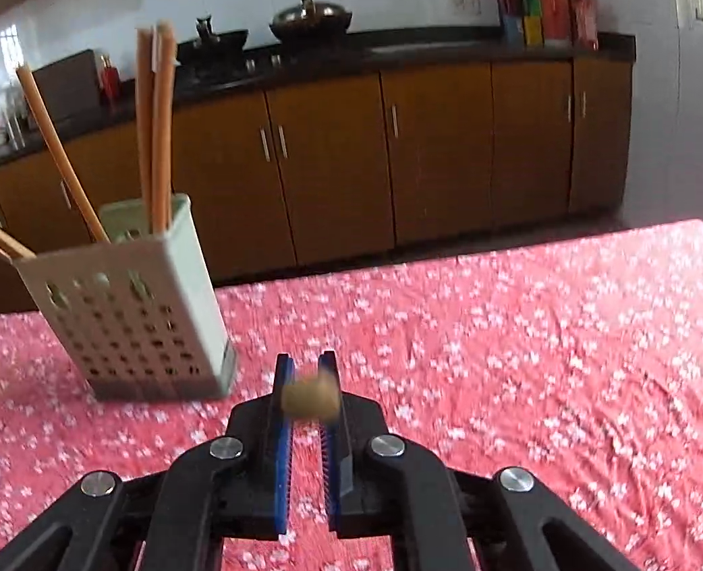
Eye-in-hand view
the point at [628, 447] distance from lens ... 0.214 m
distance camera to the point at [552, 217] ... 1.615 m
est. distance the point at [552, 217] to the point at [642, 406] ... 1.566 m
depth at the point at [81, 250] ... 0.210 m
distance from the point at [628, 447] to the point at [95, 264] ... 0.358 m
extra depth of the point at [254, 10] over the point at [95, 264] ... 1.238 m
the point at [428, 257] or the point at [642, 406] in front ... the point at [642, 406]
